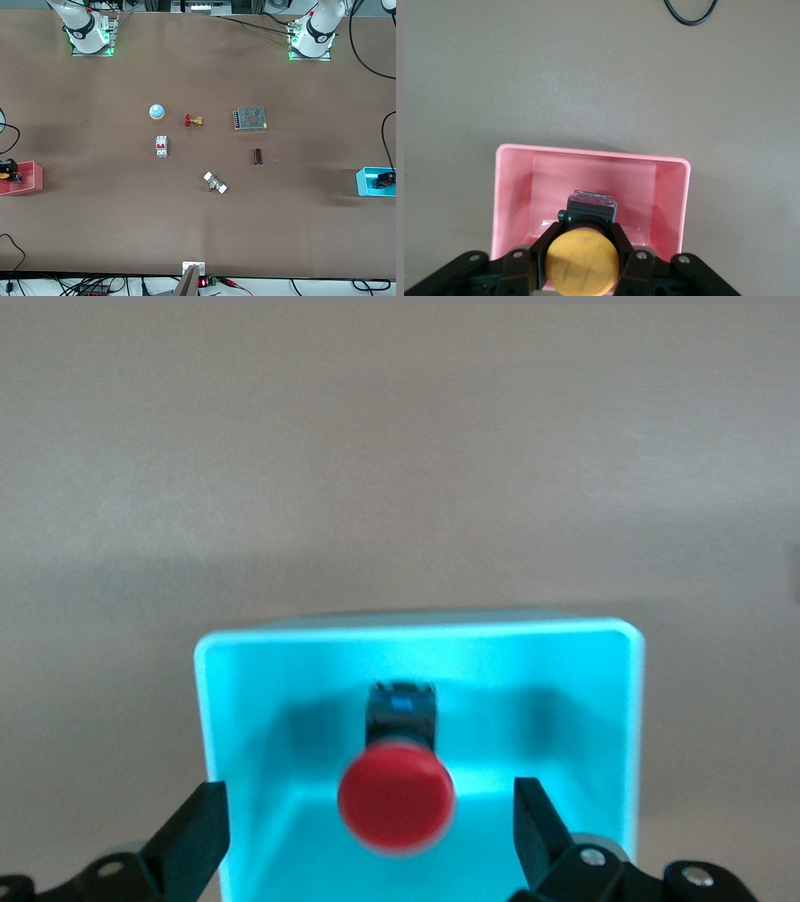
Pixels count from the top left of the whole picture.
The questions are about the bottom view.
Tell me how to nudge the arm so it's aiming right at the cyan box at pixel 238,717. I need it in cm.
Left 5.2cm, then up 2.0cm.

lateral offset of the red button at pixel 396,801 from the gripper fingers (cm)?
Right 0.8cm.

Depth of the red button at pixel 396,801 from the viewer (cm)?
15.4cm.

